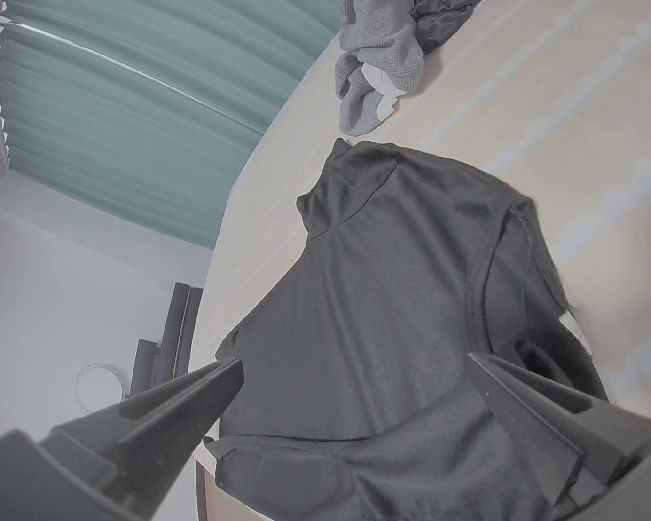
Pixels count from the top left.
Input: If I drew a straight line from pixel [484, 442] to pixel [262, 126], how long would it be? (in centimeters) Roughly is fine. Leave out the unit.
Output: 179
Input: Camera-to-pixel [262, 126] range? (in centimeters) Roughly is fine. Leave out the unit.
Output: 149
Input: Give me the difference in range between pixel [198, 246] and pixel [282, 193], the first being farther. (in centimeters) Roughly is fine. Leave out the unit.
Output: 209
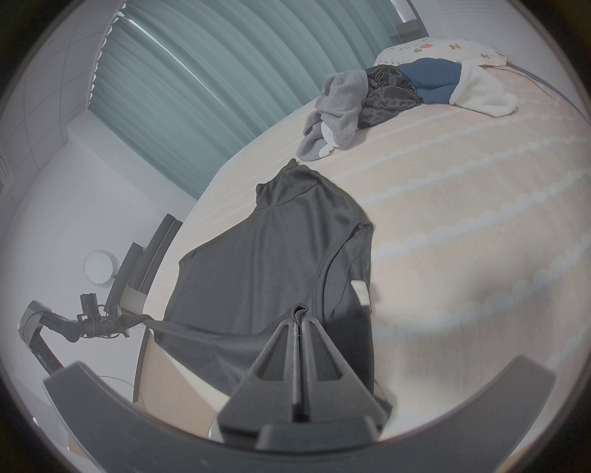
Input: If I drew a straight line from pixel [335, 235] to pixel [181, 261], how long would it be? (in centimeters) Roughly is fine. Leave out the unit.
Output: 57
Input: Camera-to-pixel [262, 151] range? (in centimeters) Roughly is fine. Leave out the unit.
Output: 71
Input: Give me the difference in range between pixel [261, 147] and pixel [335, 235], the first being farther. (in centimeters) Roughly is fine. Leave out the unit.
Output: 59
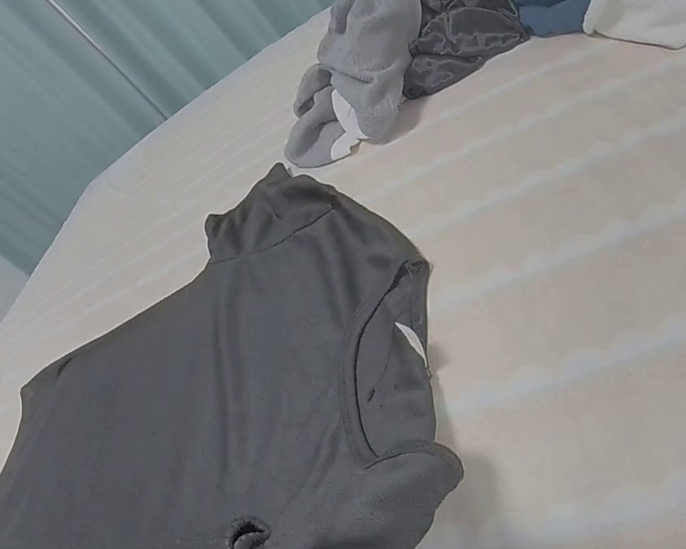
Input: If I drew a straight line from pixel [109, 417] to pixel [462, 430], how long would it be? (in centimeters) Roughly is fine. Leave out the unit.
Output: 36
Input: Camera-to-pixel [141, 432] range? (in centimeters) Roughly is fine. Leave out the unit.
Output: 34
Input: Give me the difference in range between pixel [109, 417] and pixel [538, 309], the first being farther. (in centimeters) Roughly is fine. Leave out the unit.
Output: 13
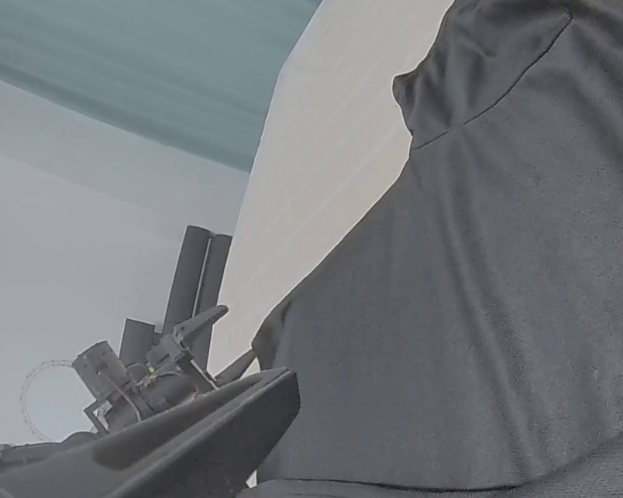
Input: If I drew a straight line from pixel [376, 335] to pixel [349, 37], how long would it be? (in centimeters) Roughly is fine. Leave out the unit.
Output: 58
Input: Camera-to-pixel [376, 335] range? (in centimeters) Roughly is fine. Leave out the unit.
Output: 30
Input: Give me the difference in range between pixel [191, 208] and pixel [562, 70], the first being farther. (in centimeters) Roughly is fine. Leave out the unit.
Output: 252
